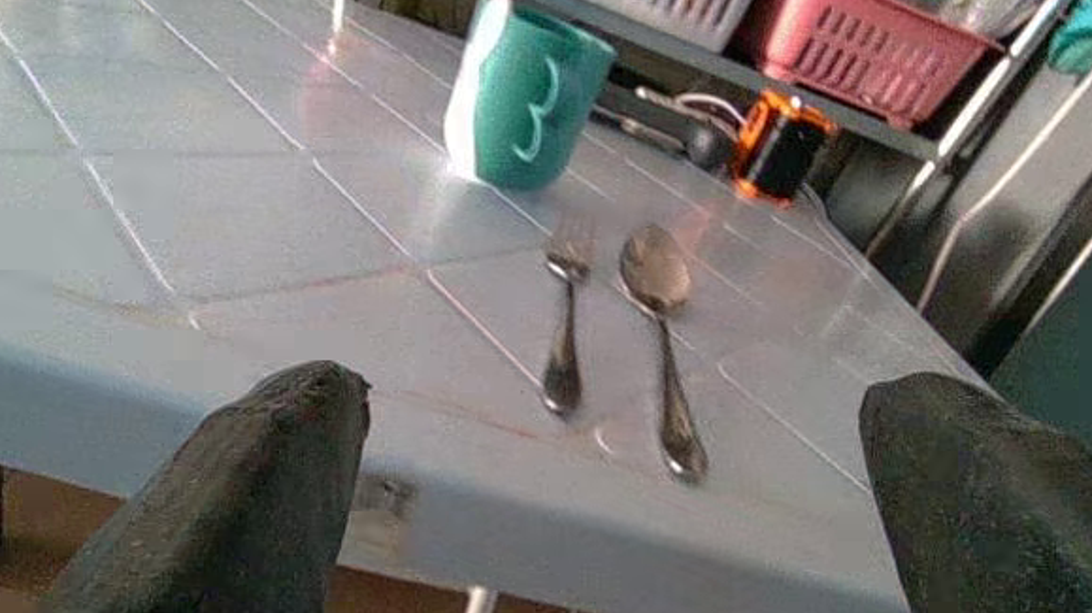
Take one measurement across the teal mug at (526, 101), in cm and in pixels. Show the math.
Physical size ≈ 7.7 cm
Edges: (458, 75), (585, 124)
Size in pixels = √((585 − 458)² + (124 − 75)²) = 136 px
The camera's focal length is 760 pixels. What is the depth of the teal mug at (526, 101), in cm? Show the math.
Distance from the camera = focal length × physical size ÷ size in pixels = 760 × 7.7 ÷ 136 = 43.0 cm
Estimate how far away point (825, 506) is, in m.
0.279
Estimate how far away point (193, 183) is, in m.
0.312
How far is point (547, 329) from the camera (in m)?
0.320
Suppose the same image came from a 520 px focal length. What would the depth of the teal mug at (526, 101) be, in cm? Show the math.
Distance from the camera = focal length × physical size ÷ size in pixels = 520 × 7.7 ÷ 136 = 29.4 cm
